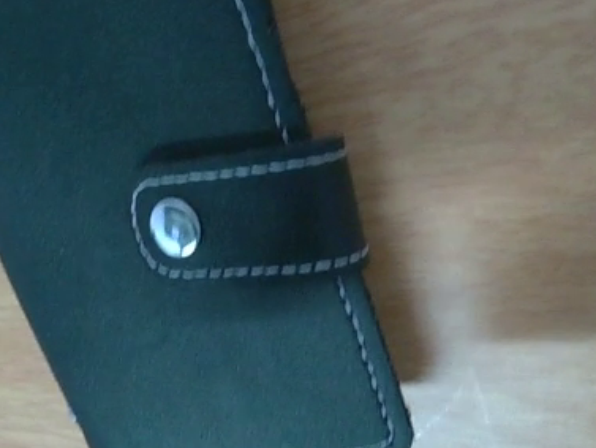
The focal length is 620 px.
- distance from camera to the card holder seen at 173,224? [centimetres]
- Somewhere near 10.4cm.
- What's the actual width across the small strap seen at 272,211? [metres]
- About 0.020m.
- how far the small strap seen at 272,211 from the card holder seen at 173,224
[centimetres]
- I get 1.9cm.
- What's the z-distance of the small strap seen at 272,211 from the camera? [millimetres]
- 97mm, roughly.
